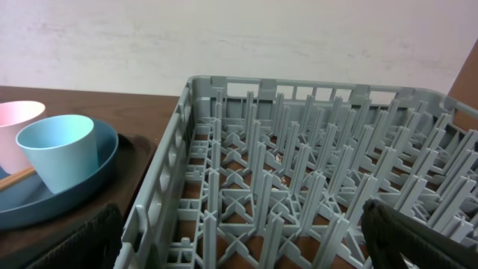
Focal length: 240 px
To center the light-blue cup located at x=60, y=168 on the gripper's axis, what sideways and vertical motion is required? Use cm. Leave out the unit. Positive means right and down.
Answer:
-20.1, 7.8
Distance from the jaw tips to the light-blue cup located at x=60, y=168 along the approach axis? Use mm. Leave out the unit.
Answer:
158
